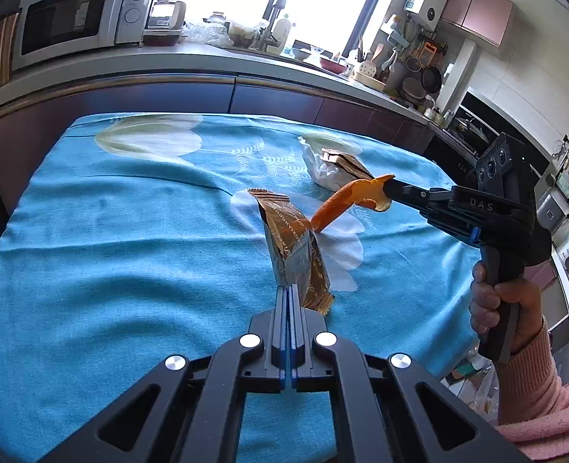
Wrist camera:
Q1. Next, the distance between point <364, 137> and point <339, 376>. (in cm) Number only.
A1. 53.1

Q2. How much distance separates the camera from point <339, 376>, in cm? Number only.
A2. 6.2

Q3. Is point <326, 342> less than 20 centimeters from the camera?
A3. yes

